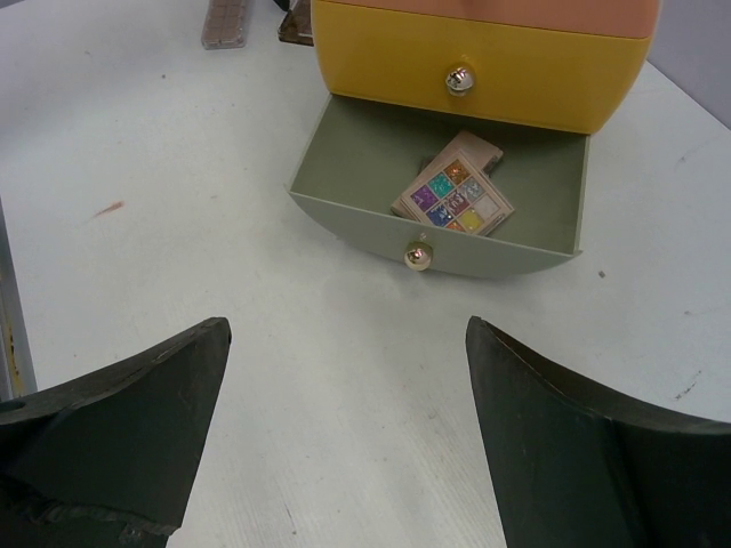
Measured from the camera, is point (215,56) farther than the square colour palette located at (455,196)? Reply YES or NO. YES
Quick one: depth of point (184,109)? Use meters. 0.51 m.
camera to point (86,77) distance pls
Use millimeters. Somewhere near 541 mm.
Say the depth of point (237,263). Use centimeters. Roughly 42 cm from the viewpoint.
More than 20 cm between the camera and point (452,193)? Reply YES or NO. YES
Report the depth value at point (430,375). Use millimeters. Close to 365 mm.
